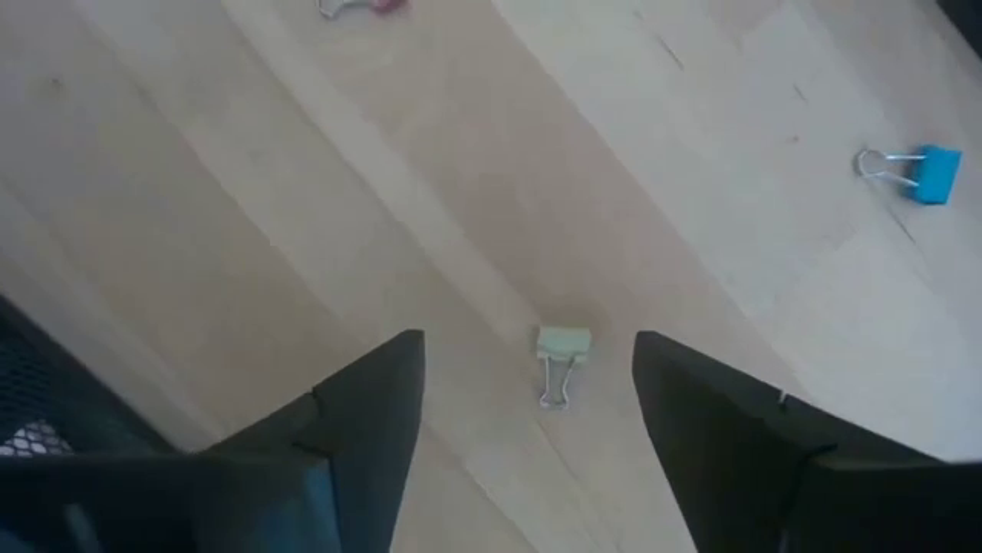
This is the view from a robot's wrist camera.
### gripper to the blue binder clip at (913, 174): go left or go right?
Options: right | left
right

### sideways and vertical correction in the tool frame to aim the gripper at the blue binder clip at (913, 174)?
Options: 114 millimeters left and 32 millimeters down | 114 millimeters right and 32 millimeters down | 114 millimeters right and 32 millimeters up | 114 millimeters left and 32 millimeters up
114 millimeters right and 32 millimeters up

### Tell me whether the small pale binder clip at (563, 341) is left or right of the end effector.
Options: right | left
right

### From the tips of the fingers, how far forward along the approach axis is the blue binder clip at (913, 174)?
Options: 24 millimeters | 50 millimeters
50 millimeters

